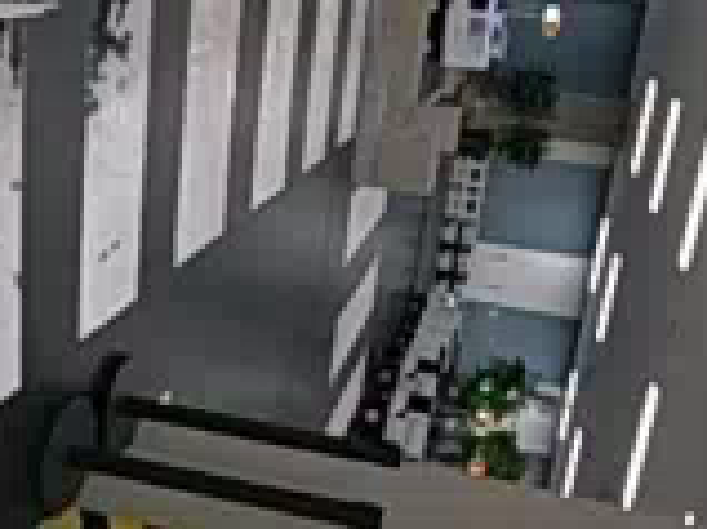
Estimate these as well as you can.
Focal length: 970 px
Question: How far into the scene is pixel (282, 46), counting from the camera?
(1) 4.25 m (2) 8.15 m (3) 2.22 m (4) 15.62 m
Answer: (1)

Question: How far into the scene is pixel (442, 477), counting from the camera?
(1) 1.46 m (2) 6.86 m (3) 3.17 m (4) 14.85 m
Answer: (3)

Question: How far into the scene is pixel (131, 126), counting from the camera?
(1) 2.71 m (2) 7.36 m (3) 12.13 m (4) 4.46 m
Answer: (1)

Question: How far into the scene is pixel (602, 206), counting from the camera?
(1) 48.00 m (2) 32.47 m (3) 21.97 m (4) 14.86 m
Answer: (4)

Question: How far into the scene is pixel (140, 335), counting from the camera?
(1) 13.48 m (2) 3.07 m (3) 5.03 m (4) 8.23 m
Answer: (2)

